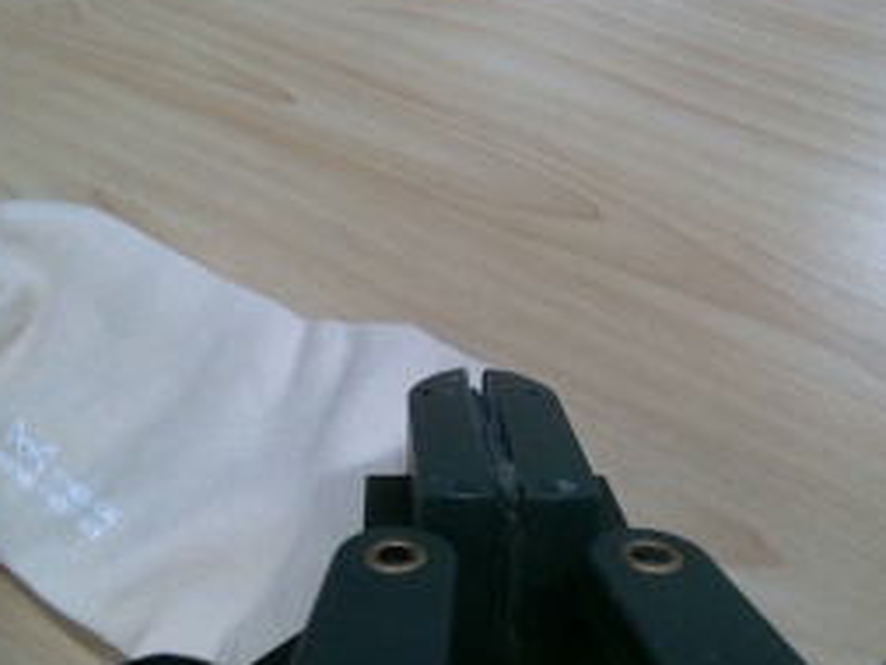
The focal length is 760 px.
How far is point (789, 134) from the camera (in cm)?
20.0
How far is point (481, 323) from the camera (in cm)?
17.6
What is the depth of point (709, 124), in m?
0.20
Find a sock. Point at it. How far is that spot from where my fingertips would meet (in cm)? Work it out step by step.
Where the fingertips would meet: at (475, 439), depth ≈ 11.2 cm
Sock: at (173, 421), depth ≈ 16.3 cm
Forward = object depth − fingertip depth = 16.3 − 11.2 = 5.1 cm
Right of the fingertips ≈ -6.1 cm
Down from the fingertips ≈ -0.1 cm
Total distance = √(forward² + right² + down²) = √(5.1² + (-6.1)² + (-0.1)²) = 8.0 cm
